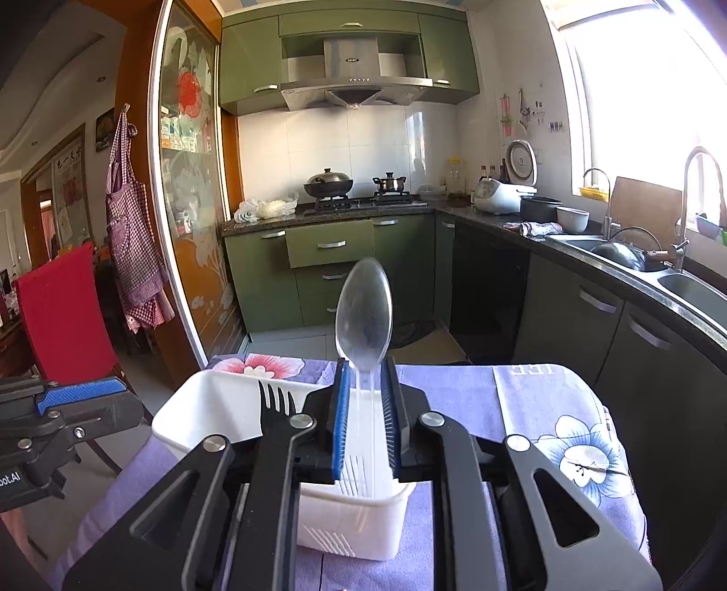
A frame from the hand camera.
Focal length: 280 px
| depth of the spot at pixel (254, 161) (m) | 1.792 |
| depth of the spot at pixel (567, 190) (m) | 1.053 |
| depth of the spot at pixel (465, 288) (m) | 1.323 |
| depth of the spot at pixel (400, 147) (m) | 1.902 |
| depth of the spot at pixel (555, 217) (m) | 0.897 |
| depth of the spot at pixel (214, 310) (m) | 1.350 |
